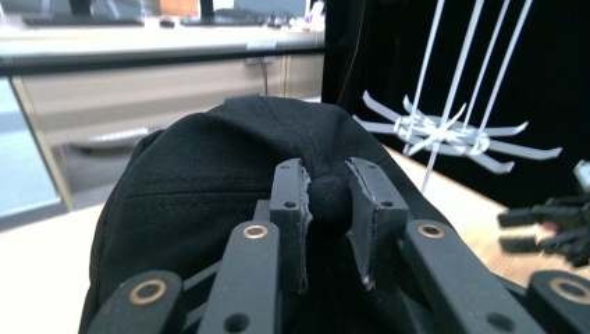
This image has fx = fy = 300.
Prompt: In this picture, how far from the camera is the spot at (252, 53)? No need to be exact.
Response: 57 inches

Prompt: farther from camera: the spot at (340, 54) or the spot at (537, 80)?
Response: The spot at (340, 54)

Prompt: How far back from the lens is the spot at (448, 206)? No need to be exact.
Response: 22 inches

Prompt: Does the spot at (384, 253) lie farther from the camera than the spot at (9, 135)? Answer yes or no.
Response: No

